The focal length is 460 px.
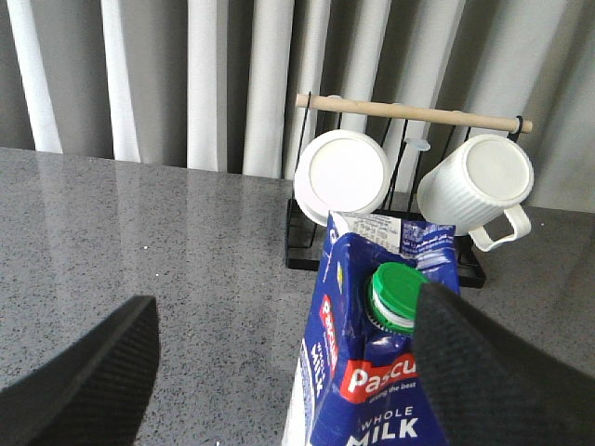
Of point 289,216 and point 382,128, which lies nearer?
point 289,216

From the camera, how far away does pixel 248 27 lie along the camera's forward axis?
60.3 centimetres

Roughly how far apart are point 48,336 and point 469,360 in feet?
1.309

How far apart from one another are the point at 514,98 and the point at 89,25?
56.4 cm

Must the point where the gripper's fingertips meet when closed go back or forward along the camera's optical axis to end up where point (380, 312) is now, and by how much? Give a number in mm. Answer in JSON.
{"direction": "forward", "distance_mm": 81}

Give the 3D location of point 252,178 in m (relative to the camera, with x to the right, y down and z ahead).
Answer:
(-0.067, -0.037, 0.671)

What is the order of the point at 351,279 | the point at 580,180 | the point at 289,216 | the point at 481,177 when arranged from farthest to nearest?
1. the point at 580,180
2. the point at 289,216
3. the point at 481,177
4. the point at 351,279

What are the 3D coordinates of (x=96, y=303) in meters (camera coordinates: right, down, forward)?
(-0.188, 0.092, 0.430)

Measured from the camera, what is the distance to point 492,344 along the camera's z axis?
3.30 inches

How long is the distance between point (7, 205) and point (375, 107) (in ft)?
1.446

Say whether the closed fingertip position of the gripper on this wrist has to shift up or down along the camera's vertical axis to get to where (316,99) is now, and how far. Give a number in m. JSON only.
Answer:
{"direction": "up", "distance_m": 0.139}

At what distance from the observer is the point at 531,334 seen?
46.0 centimetres

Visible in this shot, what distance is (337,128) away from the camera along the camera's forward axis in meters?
0.641

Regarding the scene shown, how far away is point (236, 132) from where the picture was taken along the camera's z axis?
0.666 m

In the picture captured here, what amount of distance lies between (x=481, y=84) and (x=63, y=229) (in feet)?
1.804

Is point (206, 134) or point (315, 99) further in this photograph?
point (206, 134)

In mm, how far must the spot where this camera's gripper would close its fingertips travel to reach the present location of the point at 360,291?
93

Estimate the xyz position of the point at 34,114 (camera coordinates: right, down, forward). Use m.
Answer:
(-0.369, -0.126, 0.649)

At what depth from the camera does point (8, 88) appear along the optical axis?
67.1 centimetres

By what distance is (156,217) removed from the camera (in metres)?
0.561

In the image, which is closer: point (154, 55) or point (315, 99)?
point (315, 99)

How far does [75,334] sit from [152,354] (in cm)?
33.8

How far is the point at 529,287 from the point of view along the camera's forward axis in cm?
52.6

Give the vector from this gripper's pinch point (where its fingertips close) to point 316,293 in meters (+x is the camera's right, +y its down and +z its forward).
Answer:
(0.011, 0.017, 0.142)

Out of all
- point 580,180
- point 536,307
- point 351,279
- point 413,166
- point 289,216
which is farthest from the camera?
point 580,180

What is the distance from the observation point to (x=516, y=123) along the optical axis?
470 mm

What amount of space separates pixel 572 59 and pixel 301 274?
0.472m
